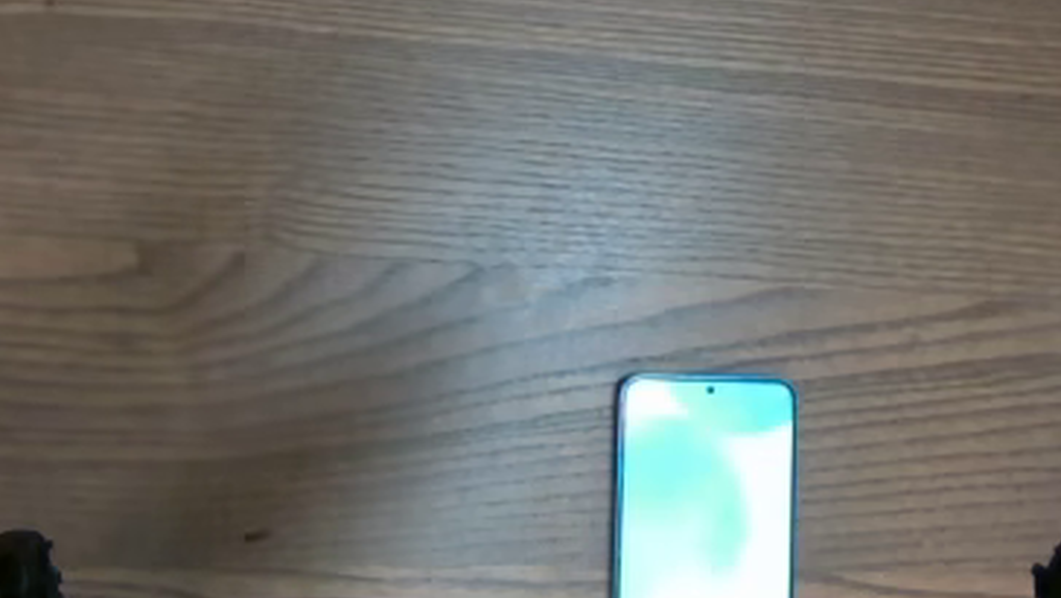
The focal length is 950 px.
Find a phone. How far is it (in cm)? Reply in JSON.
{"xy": [703, 424], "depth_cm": 38.3}
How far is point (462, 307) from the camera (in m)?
0.379
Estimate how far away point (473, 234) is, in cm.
38.2
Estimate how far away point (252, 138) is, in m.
0.370
